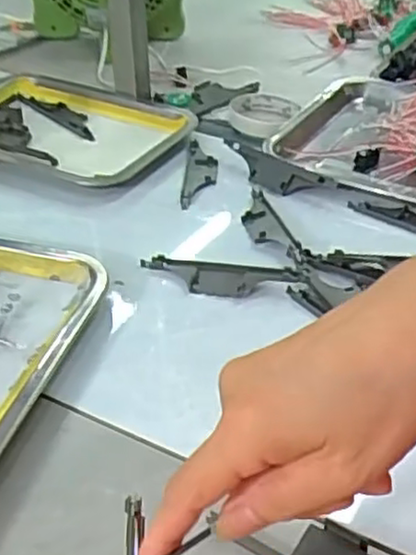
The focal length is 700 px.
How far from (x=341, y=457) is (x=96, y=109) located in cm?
66.5

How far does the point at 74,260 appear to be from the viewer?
56.0 centimetres

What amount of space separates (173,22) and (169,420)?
744 mm

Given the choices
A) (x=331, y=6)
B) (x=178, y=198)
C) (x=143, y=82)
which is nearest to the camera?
(x=178, y=198)

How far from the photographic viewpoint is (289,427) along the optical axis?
22.7 centimetres

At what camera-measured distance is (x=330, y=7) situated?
1.27 m

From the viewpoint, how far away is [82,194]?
26.41 inches

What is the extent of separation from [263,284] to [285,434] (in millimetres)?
334

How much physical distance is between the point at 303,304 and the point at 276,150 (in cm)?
23.7

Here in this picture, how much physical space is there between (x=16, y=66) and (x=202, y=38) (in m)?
0.27

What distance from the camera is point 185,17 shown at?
1087 mm

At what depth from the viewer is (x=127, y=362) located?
0.50 metres

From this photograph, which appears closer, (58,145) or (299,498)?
(299,498)

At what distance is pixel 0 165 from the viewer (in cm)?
72.3

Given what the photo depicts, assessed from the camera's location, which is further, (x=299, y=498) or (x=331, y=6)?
(x=331, y=6)

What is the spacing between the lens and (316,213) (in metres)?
0.66

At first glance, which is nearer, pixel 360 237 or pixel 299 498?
pixel 299 498

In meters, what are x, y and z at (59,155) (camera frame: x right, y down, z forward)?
(-0.151, -0.124, 0.745)

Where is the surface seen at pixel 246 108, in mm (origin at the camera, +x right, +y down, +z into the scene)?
(46, -198, 846)

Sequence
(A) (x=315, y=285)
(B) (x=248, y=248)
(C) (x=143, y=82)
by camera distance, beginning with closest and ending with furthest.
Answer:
(A) (x=315, y=285), (B) (x=248, y=248), (C) (x=143, y=82)

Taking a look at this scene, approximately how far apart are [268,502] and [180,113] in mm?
616

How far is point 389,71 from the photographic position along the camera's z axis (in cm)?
92.2

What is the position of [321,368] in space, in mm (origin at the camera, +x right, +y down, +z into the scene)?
(38, 30, 228)
